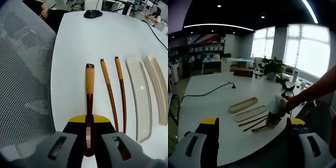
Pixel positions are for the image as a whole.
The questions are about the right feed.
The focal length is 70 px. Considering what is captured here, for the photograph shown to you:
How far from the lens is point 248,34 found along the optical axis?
4660 millimetres

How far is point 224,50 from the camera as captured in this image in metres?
5.013

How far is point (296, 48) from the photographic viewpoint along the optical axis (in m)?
2.159

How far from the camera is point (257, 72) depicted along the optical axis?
43.69 inches

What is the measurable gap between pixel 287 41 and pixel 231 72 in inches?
102.81

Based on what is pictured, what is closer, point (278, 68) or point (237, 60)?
point (278, 68)

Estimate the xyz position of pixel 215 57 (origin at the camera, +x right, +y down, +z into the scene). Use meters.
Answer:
(-1.730, -1.209, 3.000)

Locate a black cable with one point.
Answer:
(209, 91)

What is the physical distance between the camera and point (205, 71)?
3.531m

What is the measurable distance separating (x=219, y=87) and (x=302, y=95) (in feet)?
2.132

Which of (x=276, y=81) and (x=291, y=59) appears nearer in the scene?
(x=276, y=81)

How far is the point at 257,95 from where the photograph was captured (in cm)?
66.3

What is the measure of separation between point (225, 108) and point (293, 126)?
465 mm

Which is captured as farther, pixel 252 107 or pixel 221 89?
pixel 221 89

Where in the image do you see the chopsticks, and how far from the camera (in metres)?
(251, 121), 0.387 metres

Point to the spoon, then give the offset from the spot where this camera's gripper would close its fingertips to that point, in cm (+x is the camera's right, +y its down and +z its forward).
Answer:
(259, 128), offset (3.0, 18.0, 20.8)

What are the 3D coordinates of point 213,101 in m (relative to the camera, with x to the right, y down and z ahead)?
(-0.297, 0.130, 0.502)

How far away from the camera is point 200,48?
12.915 feet

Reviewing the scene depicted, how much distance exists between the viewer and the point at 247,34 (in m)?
4.755

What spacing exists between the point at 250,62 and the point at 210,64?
117.04 inches

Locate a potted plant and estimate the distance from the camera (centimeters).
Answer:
[272, 66], 107.5 centimeters
